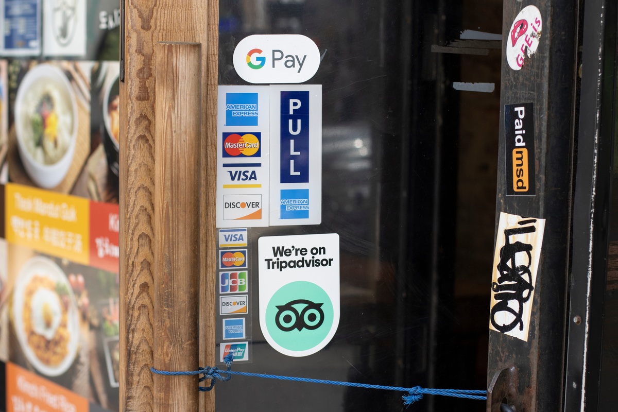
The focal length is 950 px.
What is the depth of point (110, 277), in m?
1.624
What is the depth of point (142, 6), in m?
1.062
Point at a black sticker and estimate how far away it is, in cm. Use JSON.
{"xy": [519, 149], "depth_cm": 99.2}
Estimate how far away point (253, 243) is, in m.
1.198
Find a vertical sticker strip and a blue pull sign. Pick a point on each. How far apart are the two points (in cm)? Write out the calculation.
Vertical sticker strip: pixel (243, 156), depth: about 117.9 cm
Blue pull sign: pixel (294, 137), depth: about 119.3 cm
Difference in the image plane: about 6.9 cm
Depth difference = 119.3 - 117.9 = 1.4 cm
Straight-line distance = sqrt(difference in the image plane^2 + depth difference^2) = sqrt(6.9^2 + 1.4^2) = 7.0 cm
